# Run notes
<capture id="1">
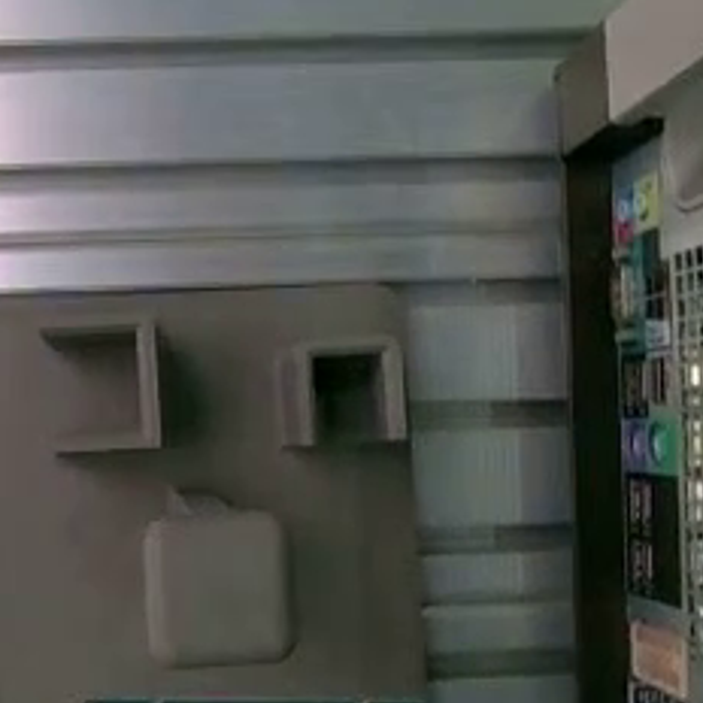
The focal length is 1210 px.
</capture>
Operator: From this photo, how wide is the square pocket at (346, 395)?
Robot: My estimate is 3.5 cm.
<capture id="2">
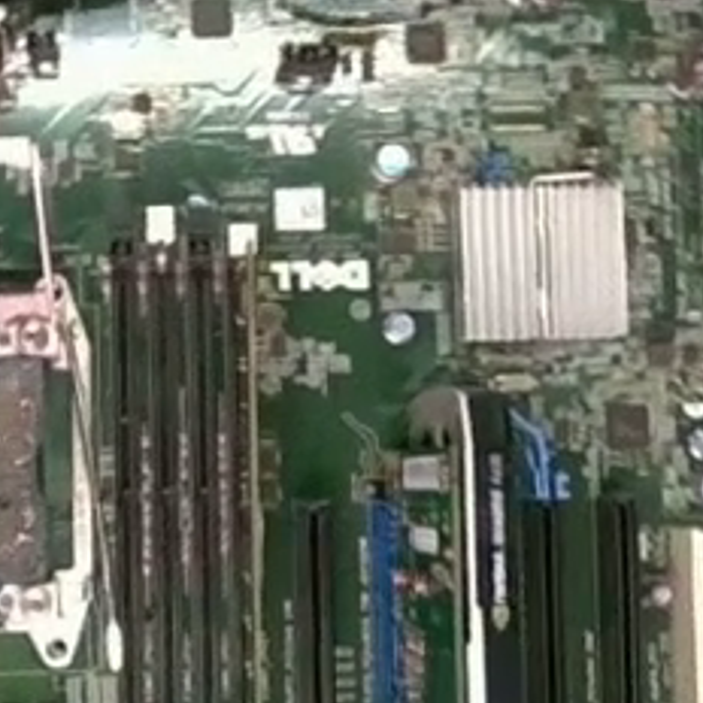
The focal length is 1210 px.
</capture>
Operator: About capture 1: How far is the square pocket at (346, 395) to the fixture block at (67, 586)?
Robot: roughly 10.4 cm
